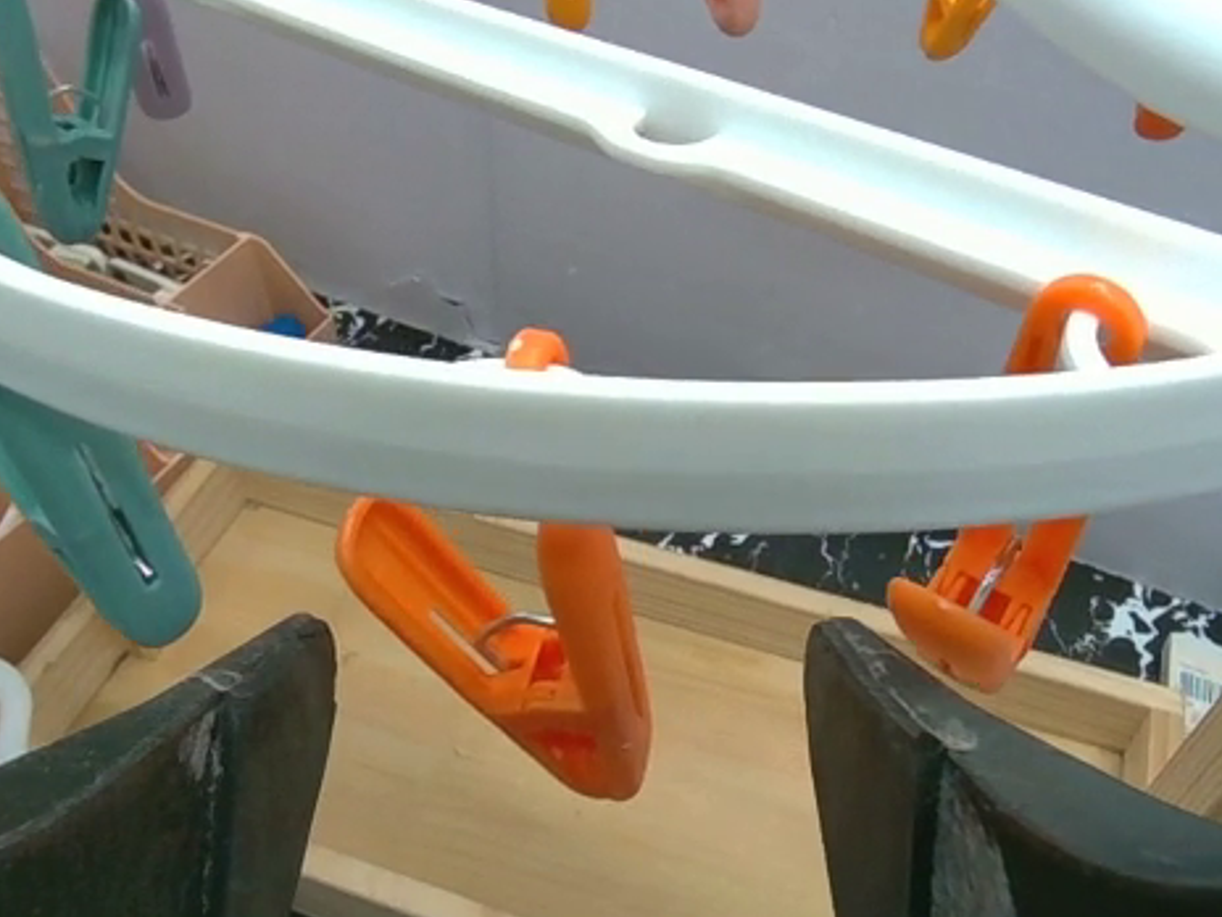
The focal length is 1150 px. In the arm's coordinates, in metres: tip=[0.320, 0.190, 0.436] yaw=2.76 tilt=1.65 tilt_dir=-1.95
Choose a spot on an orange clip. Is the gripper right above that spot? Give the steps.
Orange clip: at (549, 675)
Where the gripper would land: (563, 639)
Error right in the picture ≈ -0.002 m
Error up in the picture ≈ -0.006 m
Picture right, in the arm's axes = (cos(yaw), sin(yaw)) = (cos(2.76), sin(2.76)) = (-0.928, 0.372)
Picture up, in the arm's axes = (-sin(yaw), cos(yaw)) = (-0.372, -0.928)
Move = error right × picture right + error up × picture up = -0.002 × (-0.928, 0.372) + (-0.006) × (-0.372, -0.928) = (0.004, 0.005) m
Target = tip + move = (0.320, 0.190) + (0.004, 0.005) = (0.324, 0.195) m
Length of the move = √(0.004² + 0.005²) = 0.006 m
Lined up (within 0.02 m)? 0.006 < 0.02, so yes
